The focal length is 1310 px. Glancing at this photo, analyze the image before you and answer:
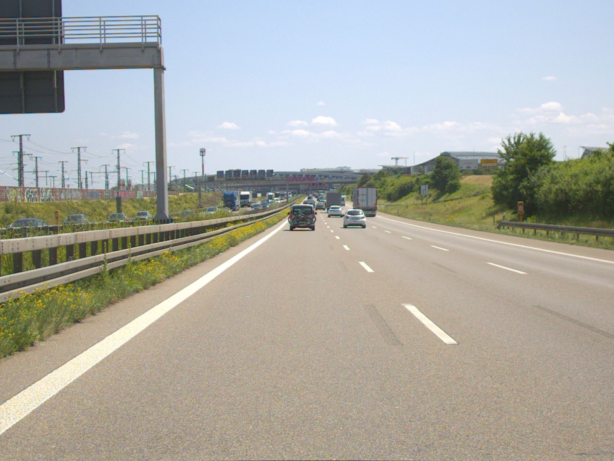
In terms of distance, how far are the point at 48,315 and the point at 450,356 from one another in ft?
14.3

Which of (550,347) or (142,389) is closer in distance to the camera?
(142,389)

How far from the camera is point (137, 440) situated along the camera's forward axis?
29.1 feet

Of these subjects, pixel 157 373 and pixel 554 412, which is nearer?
pixel 554 412

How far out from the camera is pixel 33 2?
1919 inches

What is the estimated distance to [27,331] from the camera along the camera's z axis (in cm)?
1394

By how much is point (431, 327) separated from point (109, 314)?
4806mm

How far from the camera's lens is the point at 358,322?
59.9 ft

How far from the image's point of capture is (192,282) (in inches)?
1093

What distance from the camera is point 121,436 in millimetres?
9021

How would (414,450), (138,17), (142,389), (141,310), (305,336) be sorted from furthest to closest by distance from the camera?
(138,17) → (141,310) → (305,336) → (142,389) → (414,450)

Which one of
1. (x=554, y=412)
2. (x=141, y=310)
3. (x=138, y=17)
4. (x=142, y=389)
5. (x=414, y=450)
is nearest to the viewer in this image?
(x=414, y=450)

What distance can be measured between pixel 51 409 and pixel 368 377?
333cm

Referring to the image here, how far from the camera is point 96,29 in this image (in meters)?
48.4

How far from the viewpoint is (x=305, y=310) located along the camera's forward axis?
20.3 meters

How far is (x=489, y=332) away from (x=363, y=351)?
2.91 metres

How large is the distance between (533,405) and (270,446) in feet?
9.35

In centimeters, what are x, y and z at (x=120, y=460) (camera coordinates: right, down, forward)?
(-115, 141, 812)

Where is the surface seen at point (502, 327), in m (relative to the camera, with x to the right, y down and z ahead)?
(2.62, 1.30, 17.63)

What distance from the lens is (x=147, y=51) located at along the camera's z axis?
47.6 metres

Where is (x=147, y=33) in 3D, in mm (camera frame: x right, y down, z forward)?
(-5765, -7035, 47441)

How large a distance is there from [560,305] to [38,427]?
542 inches
